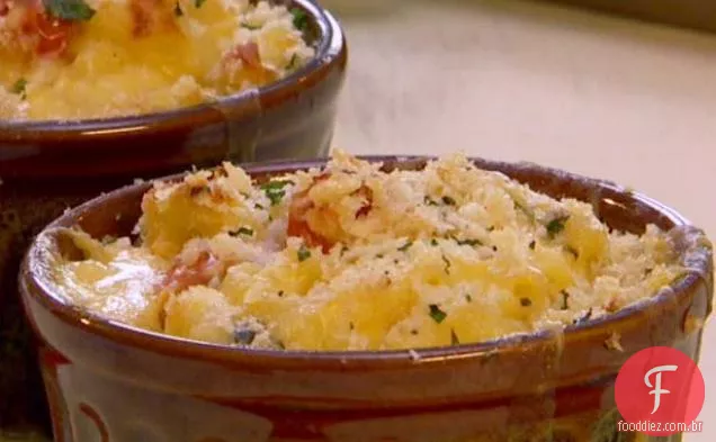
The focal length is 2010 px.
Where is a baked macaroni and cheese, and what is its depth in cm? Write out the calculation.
Position in the image: (364, 259)
Edge pixels: (57, 263), (674, 254)
Span in pixels = √((674 − 57)² + (263 − 254)²) = 617 px
True span ≈ 10.3 cm
Depth = focal length × true span / span in pixels = 2010 × 10.3 / 617 = 33.6 cm
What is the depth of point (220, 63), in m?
0.421
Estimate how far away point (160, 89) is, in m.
0.411
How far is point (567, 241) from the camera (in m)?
0.347
